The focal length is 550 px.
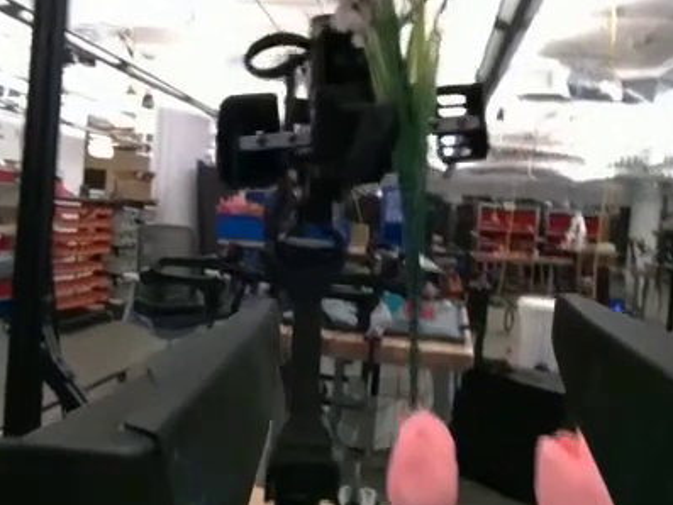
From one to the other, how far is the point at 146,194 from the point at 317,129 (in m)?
5.146

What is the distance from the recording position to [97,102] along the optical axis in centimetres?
514.6

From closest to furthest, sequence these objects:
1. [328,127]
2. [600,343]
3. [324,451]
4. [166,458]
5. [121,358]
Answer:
[166,458] → [600,343] → [328,127] → [324,451] → [121,358]

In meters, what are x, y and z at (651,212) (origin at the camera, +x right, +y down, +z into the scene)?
(2.966, -0.374, 4.980)

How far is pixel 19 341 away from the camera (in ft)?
2.351

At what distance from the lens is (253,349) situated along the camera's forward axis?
8.7cm

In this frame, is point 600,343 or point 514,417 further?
point 514,417

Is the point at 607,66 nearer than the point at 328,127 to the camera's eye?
No

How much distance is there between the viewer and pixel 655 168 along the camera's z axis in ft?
16.274

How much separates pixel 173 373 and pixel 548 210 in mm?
5475

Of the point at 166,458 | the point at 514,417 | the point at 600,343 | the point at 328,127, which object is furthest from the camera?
the point at 514,417

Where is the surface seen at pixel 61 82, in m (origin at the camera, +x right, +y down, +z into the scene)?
(-0.358, -0.223, 0.723)

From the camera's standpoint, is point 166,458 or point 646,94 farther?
point 646,94

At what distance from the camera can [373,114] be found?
1.086 ft

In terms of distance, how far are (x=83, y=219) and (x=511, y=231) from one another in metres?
3.892

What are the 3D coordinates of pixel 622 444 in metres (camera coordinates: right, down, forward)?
(0.044, 0.030, 0.082)

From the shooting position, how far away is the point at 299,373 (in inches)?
26.76

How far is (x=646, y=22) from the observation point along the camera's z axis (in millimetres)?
4224

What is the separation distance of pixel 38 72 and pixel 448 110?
565mm

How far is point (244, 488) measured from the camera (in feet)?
0.286

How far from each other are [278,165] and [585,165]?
17.561 ft

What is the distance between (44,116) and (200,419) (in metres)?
0.755

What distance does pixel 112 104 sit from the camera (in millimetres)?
5161
